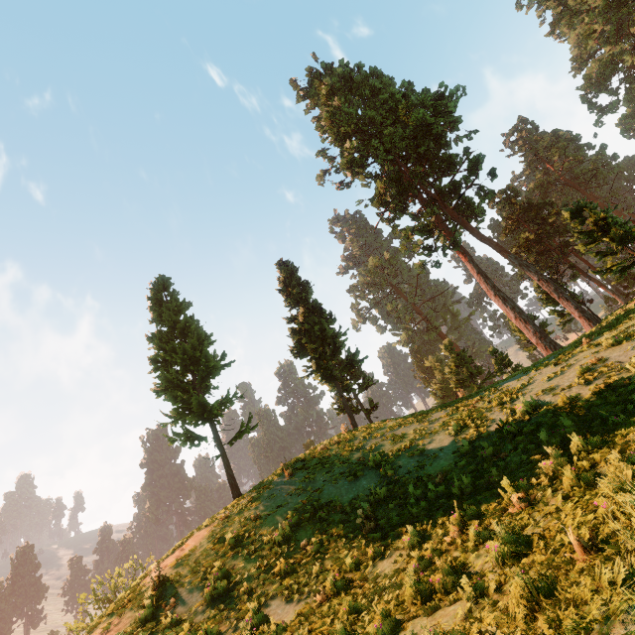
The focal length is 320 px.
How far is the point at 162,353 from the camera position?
19438mm

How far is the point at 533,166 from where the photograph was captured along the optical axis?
60.5m

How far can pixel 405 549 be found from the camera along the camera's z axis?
7672 millimetres

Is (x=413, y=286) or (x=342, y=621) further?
(x=413, y=286)

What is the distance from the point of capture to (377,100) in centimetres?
3391

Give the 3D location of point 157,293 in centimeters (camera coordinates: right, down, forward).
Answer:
(-1189, -180, 2356)

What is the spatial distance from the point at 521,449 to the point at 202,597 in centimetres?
1053

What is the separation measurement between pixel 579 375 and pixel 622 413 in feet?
13.3

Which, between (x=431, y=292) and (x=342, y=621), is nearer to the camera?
(x=342, y=621)

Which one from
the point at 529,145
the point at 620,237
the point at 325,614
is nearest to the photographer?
the point at 325,614

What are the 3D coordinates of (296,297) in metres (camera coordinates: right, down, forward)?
(-1.78, -1.70, 26.56)

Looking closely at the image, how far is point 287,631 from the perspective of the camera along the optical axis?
6777 millimetres

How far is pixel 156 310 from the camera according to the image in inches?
858

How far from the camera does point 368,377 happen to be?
105 feet

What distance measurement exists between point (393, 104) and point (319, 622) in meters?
36.1

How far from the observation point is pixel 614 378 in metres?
8.80

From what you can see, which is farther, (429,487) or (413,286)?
(413,286)

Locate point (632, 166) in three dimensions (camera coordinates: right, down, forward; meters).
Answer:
(65.67, -31.54, 66.19)

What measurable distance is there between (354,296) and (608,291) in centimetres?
4509

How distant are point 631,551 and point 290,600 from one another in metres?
8.54

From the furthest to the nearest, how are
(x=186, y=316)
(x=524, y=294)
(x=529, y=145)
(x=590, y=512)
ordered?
1. (x=524, y=294)
2. (x=529, y=145)
3. (x=186, y=316)
4. (x=590, y=512)

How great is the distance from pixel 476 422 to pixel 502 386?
416cm

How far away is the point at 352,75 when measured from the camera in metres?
34.8
